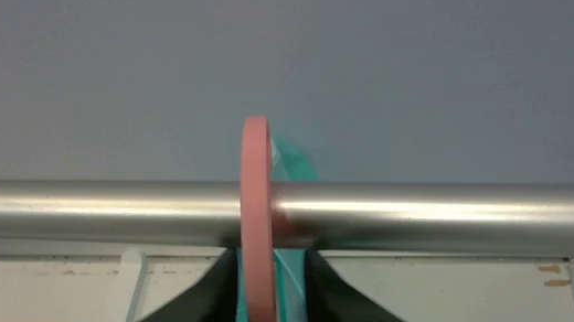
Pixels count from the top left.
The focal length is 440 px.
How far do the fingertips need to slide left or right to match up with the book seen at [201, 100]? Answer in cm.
Not in the image
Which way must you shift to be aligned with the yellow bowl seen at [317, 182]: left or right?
No yellow bowl in this image
Give a pixel on the rail, and its distance along the optical axis in cm.
[81, 210], 12.6 centimetres
